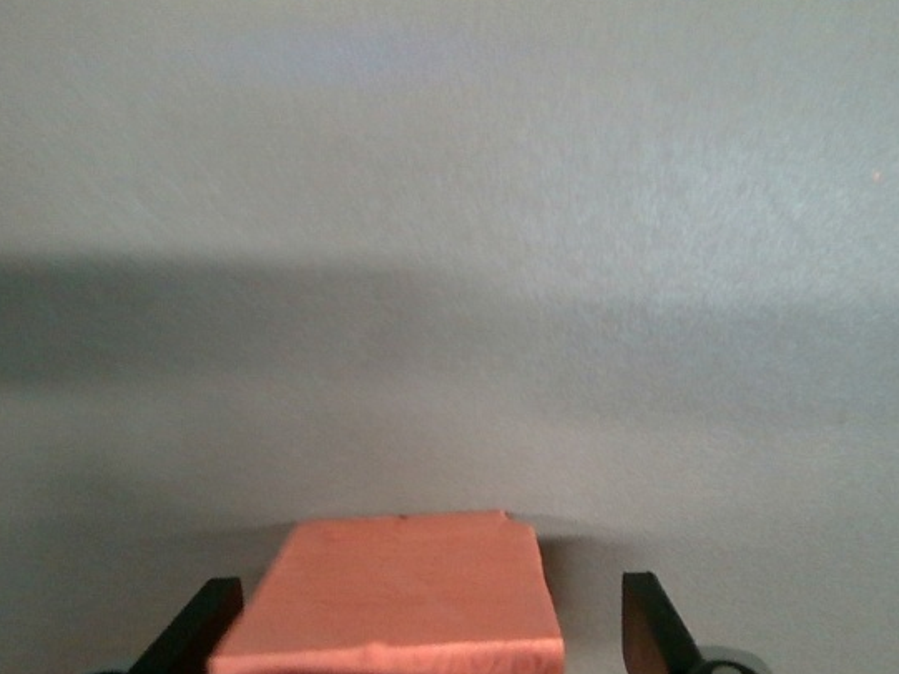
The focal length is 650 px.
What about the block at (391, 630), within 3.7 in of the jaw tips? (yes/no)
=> Yes.
